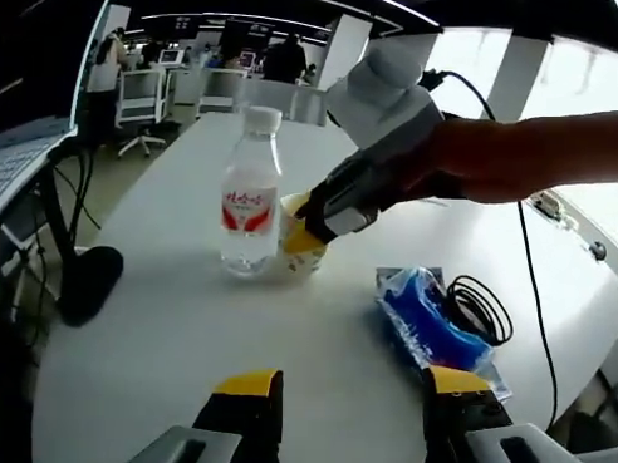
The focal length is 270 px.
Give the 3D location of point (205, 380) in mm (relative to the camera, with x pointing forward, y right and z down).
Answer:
(180, -90, 117)

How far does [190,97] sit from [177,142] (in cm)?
468.2

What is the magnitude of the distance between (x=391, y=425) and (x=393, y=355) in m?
0.077

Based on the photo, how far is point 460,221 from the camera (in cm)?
58.1

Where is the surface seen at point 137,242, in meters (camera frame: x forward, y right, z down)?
(0.291, -0.224, 0.009)

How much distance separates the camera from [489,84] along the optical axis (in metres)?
2.493

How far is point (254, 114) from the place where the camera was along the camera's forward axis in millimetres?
204

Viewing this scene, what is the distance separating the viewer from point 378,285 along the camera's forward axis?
0.999 ft

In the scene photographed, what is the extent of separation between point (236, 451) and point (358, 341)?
21.2 cm

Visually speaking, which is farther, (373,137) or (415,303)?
(415,303)

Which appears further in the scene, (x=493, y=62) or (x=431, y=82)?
(x=493, y=62)

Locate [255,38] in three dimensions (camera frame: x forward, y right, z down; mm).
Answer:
(2589, -766, -2373)

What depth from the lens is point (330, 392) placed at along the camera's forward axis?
0.638ft

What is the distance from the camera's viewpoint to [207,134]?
689mm

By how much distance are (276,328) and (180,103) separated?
209.31 inches

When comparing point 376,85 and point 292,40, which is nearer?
point 376,85

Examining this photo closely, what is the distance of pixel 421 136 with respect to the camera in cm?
16.5

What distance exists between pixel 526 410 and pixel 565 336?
25.2 cm

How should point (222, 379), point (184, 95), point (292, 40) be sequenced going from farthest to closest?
point (184, 95)
point (292, 40)
point (222, 379)

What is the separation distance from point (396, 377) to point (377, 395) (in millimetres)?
30

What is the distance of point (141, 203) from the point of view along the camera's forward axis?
360 mm

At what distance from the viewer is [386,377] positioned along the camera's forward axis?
21.4 cm

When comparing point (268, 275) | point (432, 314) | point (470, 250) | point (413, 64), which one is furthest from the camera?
point (470, 250)
